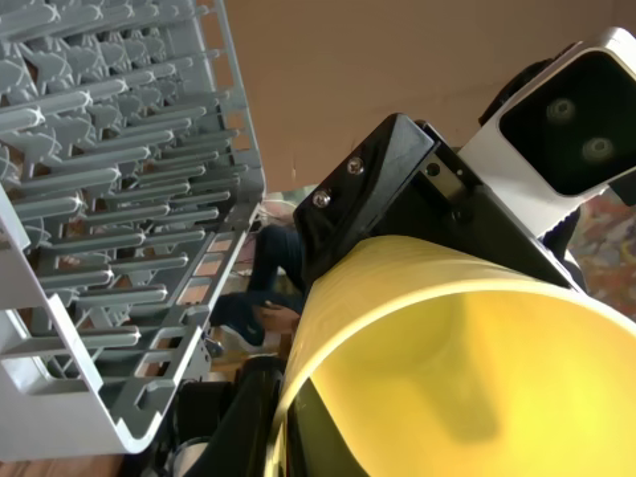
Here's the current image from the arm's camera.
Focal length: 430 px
distance from camera to point (522, 97): 15.6 centimeters
point (81, 163) depth estimate: 34.4 centimeters
point (420, 23) camera depth: 74.5 centimeters
foreground pick, point (314, 231) vs point (453, 133): point (314, 231)
